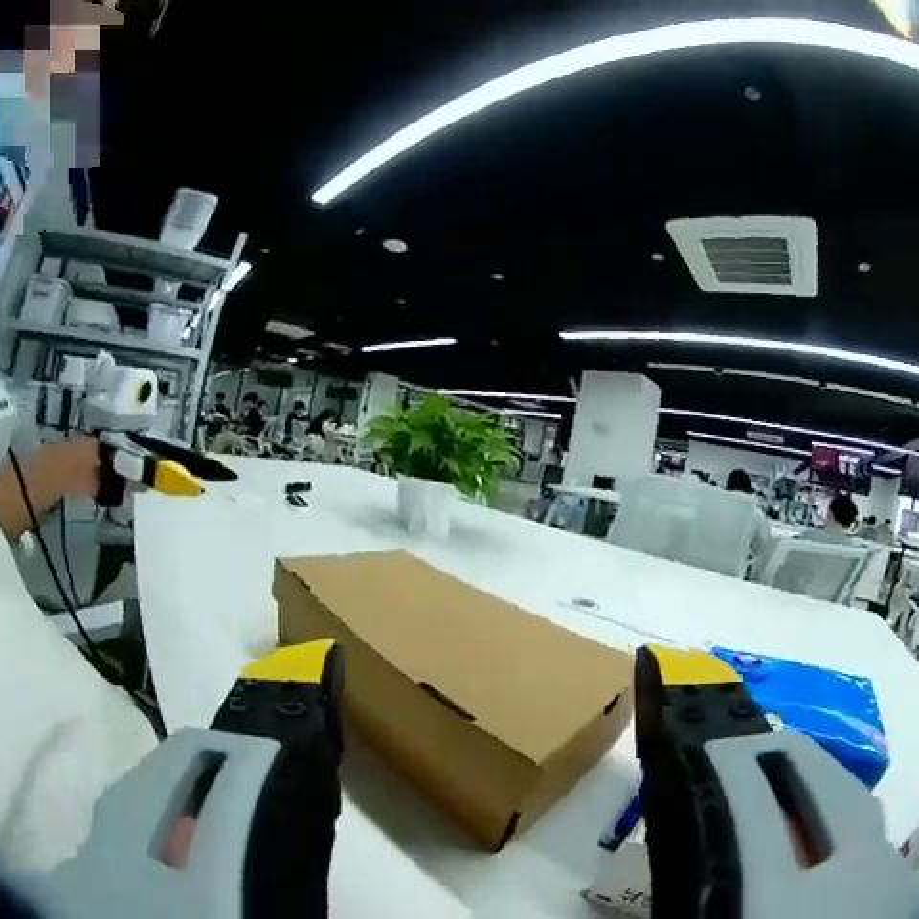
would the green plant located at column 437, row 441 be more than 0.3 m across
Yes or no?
No
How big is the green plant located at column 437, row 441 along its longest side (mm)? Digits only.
347
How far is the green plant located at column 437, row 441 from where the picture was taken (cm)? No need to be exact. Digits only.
89
